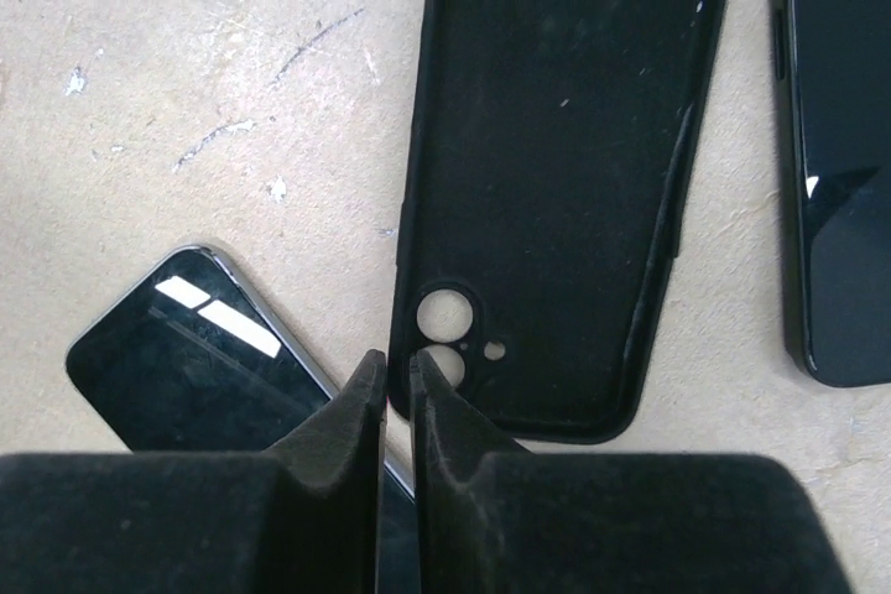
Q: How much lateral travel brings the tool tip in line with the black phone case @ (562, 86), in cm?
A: For the black phone case @ (562, 86): 4.5 cm right.
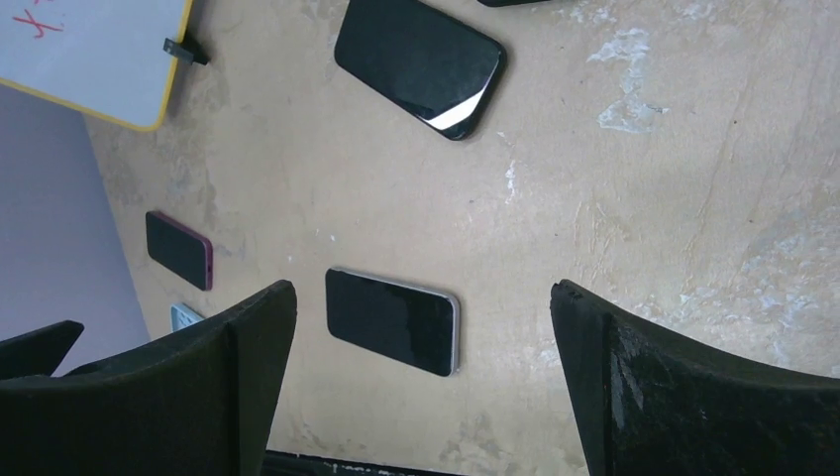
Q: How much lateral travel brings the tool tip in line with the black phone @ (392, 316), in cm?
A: For the black phone @ (392, 316): 2.9 cm left.
